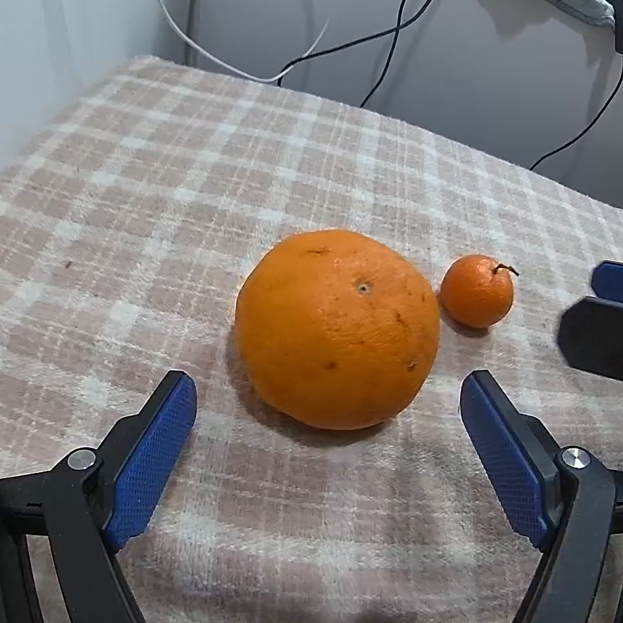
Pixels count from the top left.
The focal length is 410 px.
[request] Does the orange located at (334, 316) surpass 14 cm in width? Answer yes or no.
[reply] no
